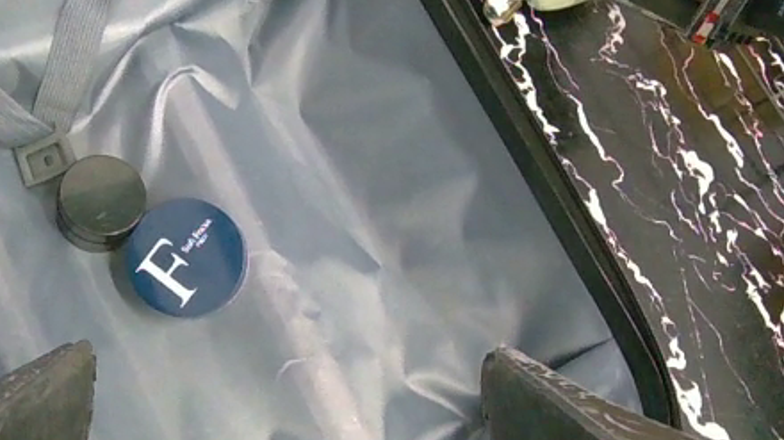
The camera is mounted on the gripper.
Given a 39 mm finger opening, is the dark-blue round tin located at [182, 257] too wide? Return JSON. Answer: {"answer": true}
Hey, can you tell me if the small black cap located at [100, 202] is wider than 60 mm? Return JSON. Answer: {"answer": false}
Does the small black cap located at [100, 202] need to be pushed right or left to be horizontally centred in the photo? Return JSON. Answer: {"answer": "right"}
